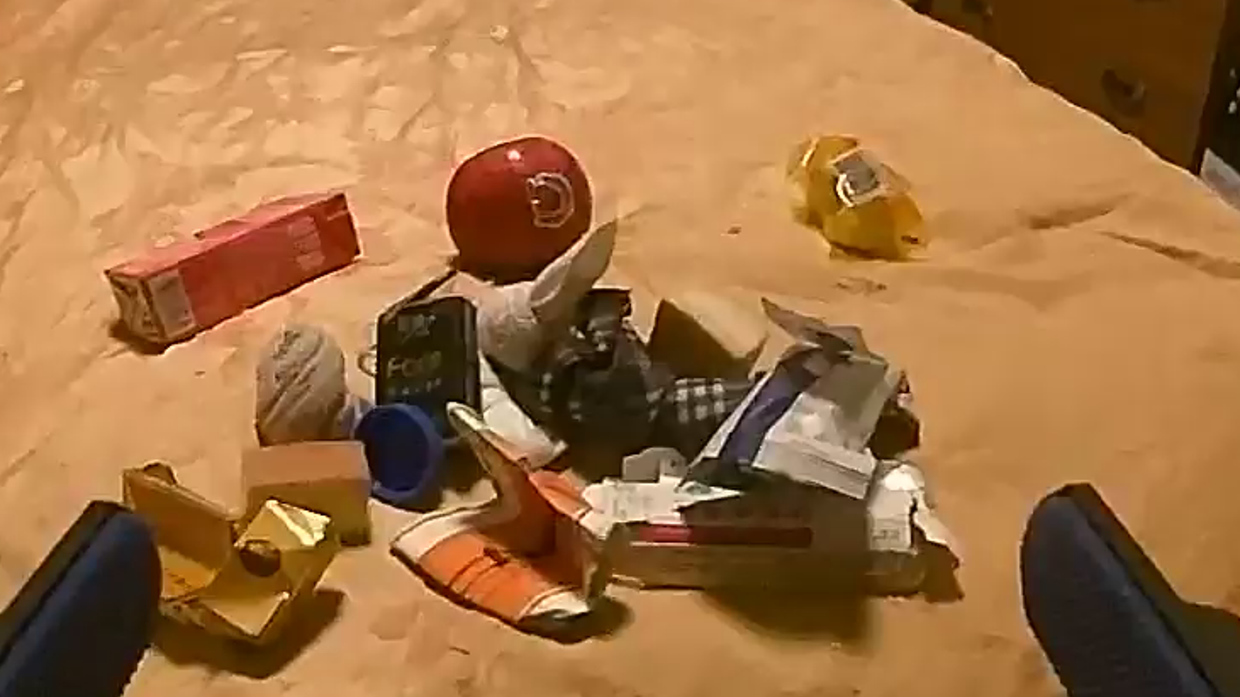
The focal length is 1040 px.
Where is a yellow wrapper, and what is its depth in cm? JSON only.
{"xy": [855, 197], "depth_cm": 53.3}
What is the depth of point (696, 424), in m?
0.364
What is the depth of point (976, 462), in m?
0.392
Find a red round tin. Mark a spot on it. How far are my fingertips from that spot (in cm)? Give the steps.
Where the fingertips would meet: at (593, 499), depth ~ 13.1 cm
Red round tin: at (516, 202), depth ~ 50.4 cm
Ahead = object depth - fingertip depth = 50.4 - 13.1 = 37.3 cm
Right of the fingertips ~ -3.8 cm
Down from the fingertips ~ -4.7 cm
Total distance = sqrt(ahead**2 + right**2 + down**2) = sqrt(37.3**2 + (-3.8)**2 + (-4.7)**2) = 37.8 cm
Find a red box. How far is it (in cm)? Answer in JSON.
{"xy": [231, 262], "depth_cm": 48.5}
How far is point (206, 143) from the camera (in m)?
0.689
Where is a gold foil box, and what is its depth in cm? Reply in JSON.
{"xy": [231, 560], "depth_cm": 28.5}
